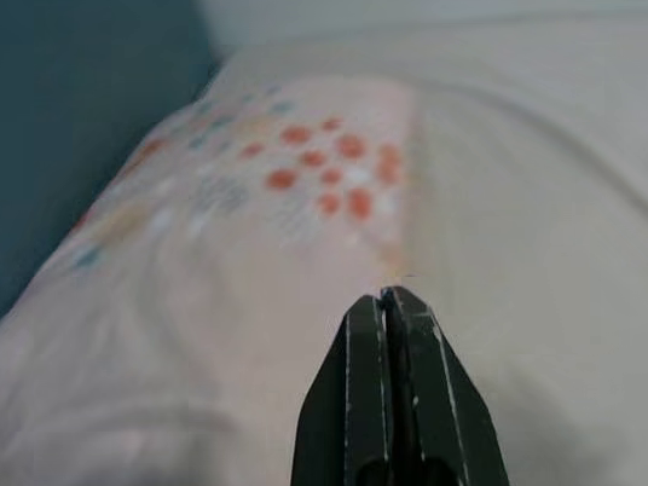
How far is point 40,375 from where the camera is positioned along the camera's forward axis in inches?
13.95

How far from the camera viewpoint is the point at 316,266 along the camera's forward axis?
0.405m

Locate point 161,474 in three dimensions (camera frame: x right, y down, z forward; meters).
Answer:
(-0.102, 0.145, 0.308)

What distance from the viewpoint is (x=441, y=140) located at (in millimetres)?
681

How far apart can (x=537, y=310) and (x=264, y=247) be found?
273 millimetres

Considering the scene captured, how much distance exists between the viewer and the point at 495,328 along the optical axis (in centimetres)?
46.9

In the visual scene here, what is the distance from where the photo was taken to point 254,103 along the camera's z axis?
591mm

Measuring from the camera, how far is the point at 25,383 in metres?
0.352

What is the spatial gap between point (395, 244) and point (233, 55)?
2.069ft

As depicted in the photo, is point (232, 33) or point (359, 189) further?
point (232, 33)

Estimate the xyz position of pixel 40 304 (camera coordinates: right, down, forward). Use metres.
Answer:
(-0.226, 0.049, 0.401)

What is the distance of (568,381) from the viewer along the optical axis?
42.0 centimetres

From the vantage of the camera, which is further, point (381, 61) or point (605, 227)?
point (381, 61)

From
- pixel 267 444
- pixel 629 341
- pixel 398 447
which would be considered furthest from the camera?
pixel 629 341

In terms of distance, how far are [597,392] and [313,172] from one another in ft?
1.053

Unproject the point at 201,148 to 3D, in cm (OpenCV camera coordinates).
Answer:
(-12.9, -9.9, 52.6)

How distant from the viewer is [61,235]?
50.3cm

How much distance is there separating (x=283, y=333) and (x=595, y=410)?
0.270m

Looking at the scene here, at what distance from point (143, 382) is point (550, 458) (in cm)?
31.8

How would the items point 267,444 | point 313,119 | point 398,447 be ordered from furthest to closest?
point 313,119 → point 267,444 → point 398,447

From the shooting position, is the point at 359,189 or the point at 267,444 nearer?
the point at 267,444

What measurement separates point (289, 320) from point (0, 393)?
206 mm

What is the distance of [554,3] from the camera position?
0.873 m
